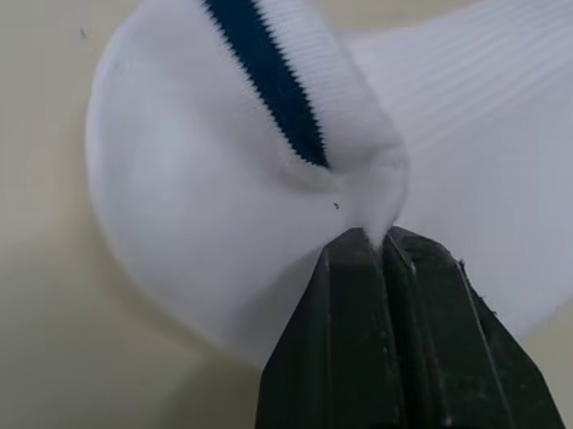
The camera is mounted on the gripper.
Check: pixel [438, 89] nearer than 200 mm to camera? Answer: Yes.
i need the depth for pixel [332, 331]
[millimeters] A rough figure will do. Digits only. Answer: 66
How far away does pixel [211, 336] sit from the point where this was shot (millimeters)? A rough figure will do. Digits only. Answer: 94
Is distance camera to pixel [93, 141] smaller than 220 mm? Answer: Yes.
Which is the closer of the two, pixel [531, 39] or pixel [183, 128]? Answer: pixel [183, 128]
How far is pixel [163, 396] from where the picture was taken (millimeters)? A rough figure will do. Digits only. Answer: 98
